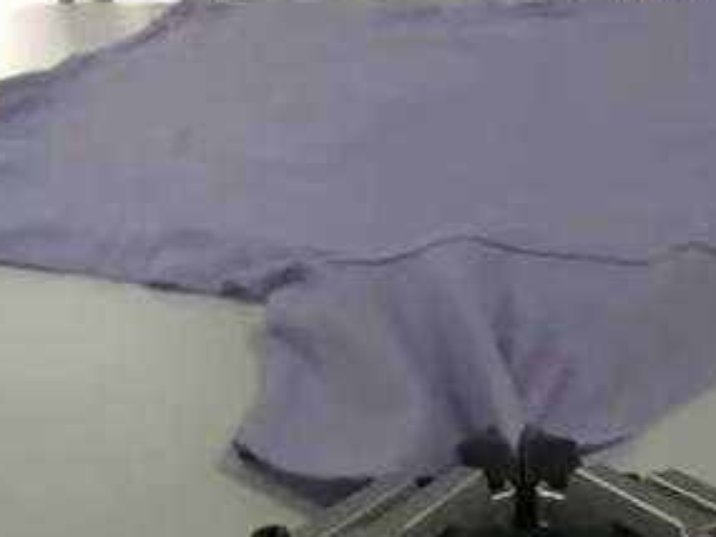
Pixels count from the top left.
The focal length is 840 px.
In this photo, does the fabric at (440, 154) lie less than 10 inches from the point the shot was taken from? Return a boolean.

False

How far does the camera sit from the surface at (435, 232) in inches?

14.1

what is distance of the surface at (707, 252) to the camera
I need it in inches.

11.9

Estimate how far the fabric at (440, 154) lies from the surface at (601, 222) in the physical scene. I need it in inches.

4.5

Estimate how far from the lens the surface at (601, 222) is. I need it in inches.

13.3

